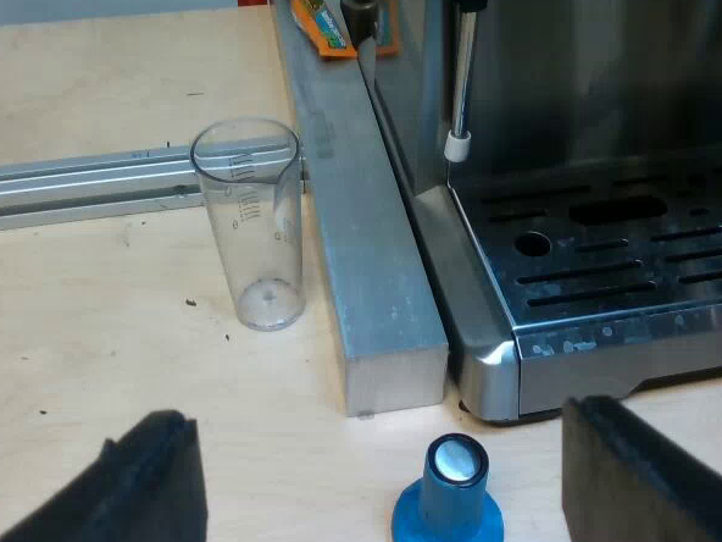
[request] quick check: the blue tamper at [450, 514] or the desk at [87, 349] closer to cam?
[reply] The blue tamper, by the look of it.
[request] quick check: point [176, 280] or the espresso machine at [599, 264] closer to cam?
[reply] The espresso machine at [599, 264], by the look of it.
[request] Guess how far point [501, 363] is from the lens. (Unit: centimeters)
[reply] It's 34.2 centimeters away.
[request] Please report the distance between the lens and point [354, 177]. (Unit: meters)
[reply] It's about 0.438 meters away.
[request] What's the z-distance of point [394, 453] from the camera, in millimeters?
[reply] Somewhere near 366 millimeters.
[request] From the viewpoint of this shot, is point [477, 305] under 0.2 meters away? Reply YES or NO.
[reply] NO
